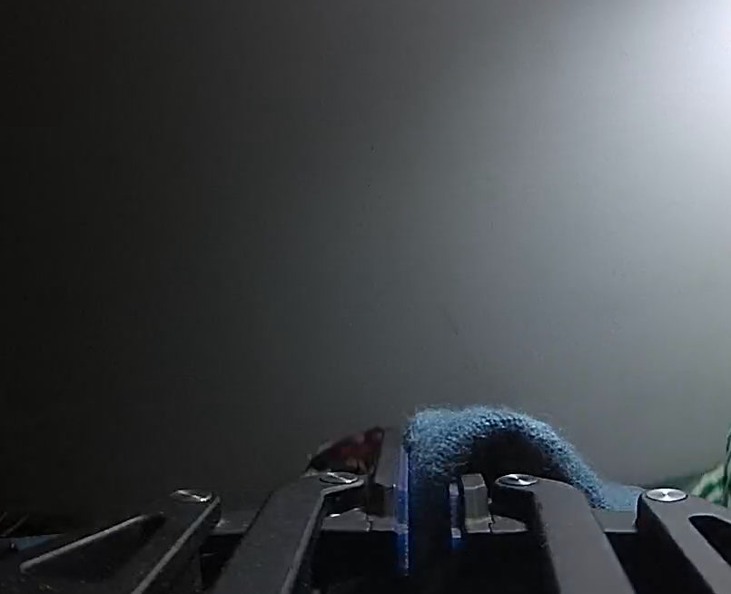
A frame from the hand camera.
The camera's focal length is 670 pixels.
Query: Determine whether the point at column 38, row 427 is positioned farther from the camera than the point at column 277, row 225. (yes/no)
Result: Yes
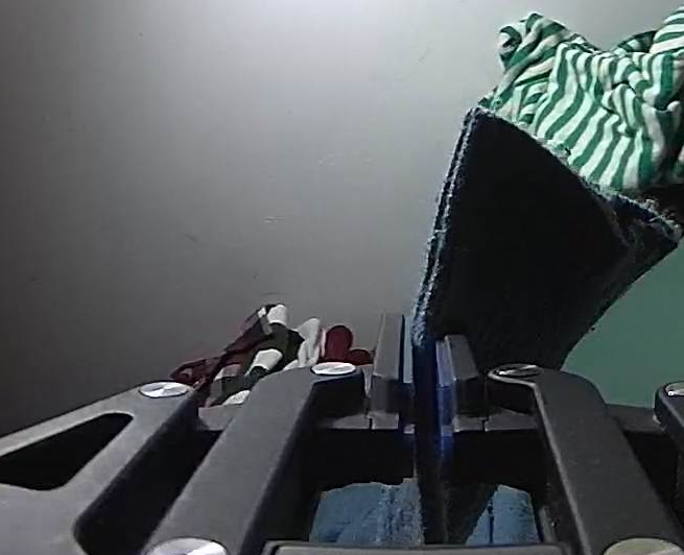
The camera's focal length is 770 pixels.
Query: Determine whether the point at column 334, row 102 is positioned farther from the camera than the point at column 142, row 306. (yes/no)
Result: No
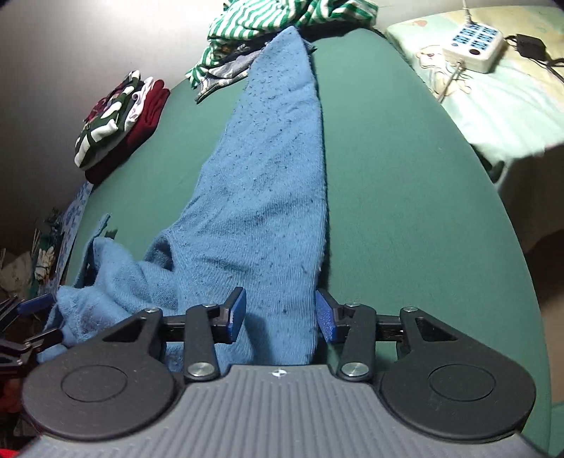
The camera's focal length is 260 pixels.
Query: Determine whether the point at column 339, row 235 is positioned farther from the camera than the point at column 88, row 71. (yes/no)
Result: No
